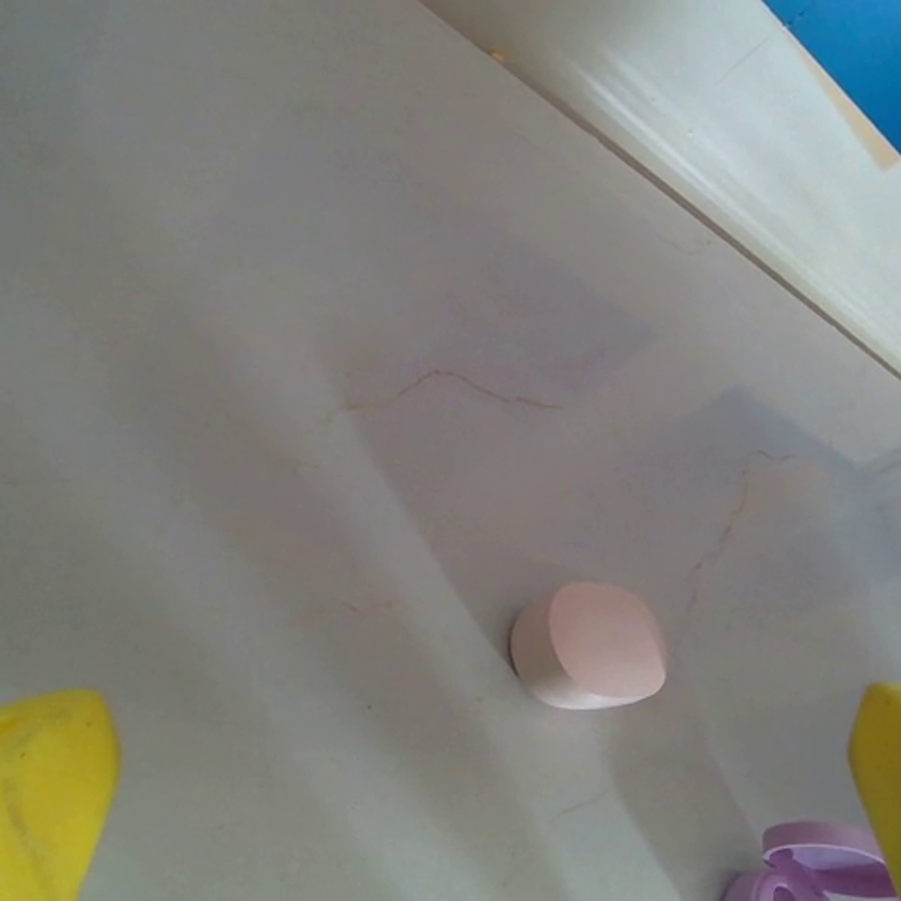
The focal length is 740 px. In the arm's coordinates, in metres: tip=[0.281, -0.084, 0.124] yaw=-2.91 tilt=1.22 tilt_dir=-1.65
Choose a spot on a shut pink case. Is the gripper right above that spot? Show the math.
Shut pink case: at (590, 644)
Where the gripper would land: (164, 848)
Gap right in the image: about 0.114 m
Gap up in the image: about 0.068 m
Image right, in the arm's axes = (cos(yaw), sin(yaw)) = (cos(-2.91), sin(-2.91)) = (-0.973, -0.230)
Image up, in the arm's axes = (-sin(yaw), cos(yaw)) = (0.230, -0.973)
Move = gap right * image right + gap up * image up = 0.114 * (-0.973, -0.230) + 0.068 * (0.230, -0.973) = (-0.095, -0.092) m
New position = tip + move = (0.281, -0.084) + (-0.095, -0.092) = (0.186, -0.176) m
Length of the move = sqrt((-0.095)^2 + (-0.092)^2) = 0.132 m
Lined up (within 0.02 m)? 0.132 >= 0.02, so no
